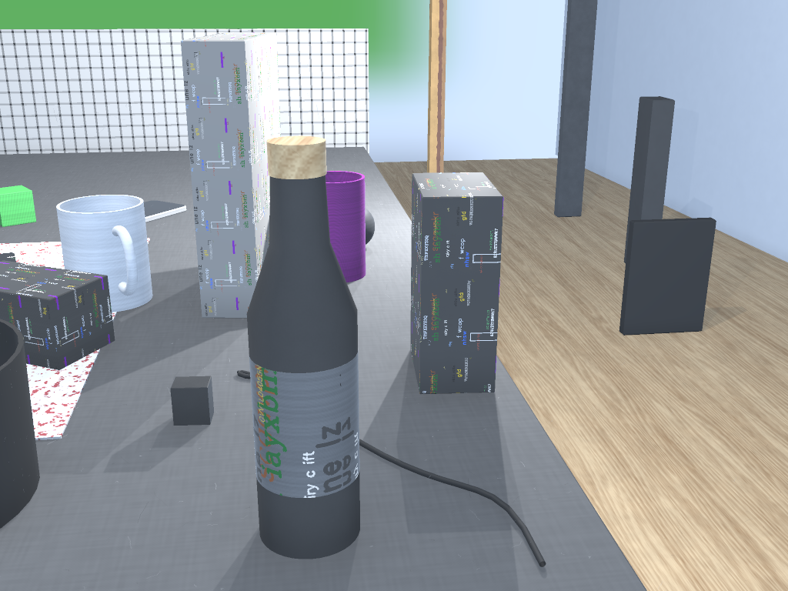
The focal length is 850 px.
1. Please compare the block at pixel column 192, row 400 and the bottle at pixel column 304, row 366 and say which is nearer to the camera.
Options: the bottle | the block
the bottle
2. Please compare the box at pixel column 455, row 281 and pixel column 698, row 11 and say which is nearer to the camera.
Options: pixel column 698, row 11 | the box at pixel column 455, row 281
the box at pixel column 455, row 281
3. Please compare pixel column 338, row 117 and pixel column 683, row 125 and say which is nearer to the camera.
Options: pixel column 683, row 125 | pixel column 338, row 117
pixel column 338, row 117
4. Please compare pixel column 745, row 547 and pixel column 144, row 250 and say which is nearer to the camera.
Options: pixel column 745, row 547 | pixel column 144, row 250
pixel column 144, row 250
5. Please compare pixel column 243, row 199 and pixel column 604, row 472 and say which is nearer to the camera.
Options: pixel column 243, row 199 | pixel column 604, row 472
pixel column 243, row 199
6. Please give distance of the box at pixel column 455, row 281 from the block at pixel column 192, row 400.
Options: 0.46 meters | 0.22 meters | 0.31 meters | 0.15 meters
0.22 meters
